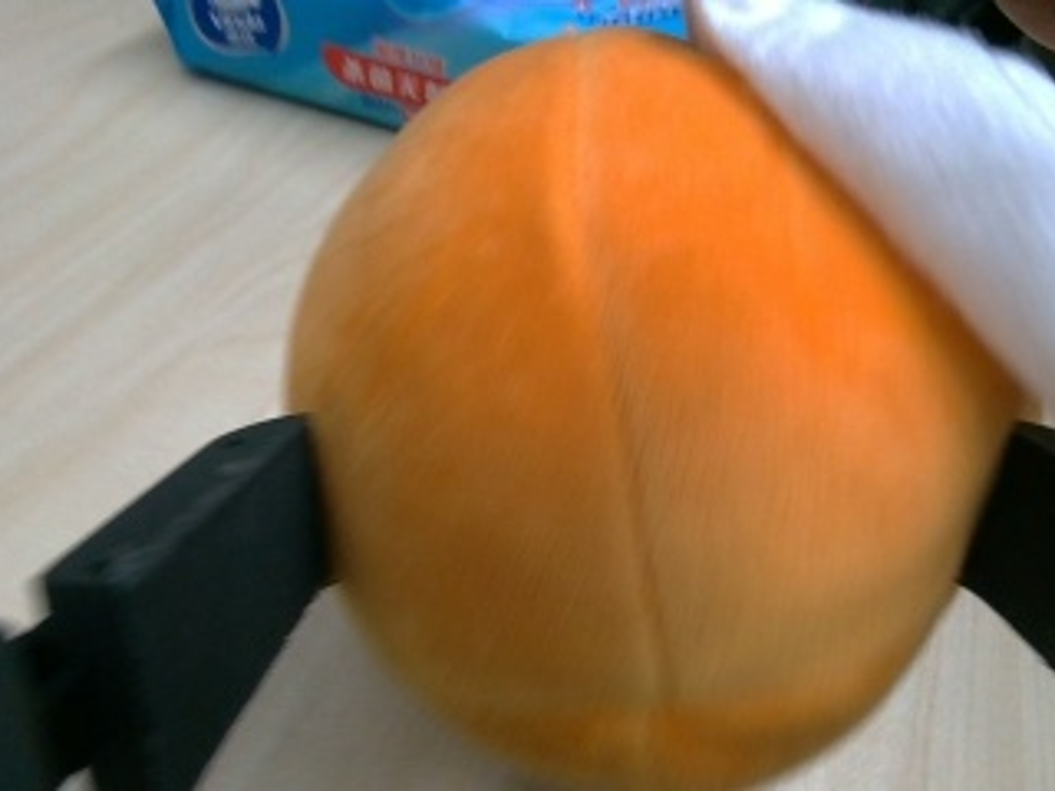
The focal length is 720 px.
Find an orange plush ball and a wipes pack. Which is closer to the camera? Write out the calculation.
Orange plush ball: at (654, 403), depth: about 6.6 cm
Wipes pack: at (354, 57), depth: about 23.7 cm
Depths: 6.6 < 23.7
Closer to the camera: orange plush ball
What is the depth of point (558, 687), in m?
0.08
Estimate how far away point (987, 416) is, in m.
0.08
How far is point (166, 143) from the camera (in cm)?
23.8
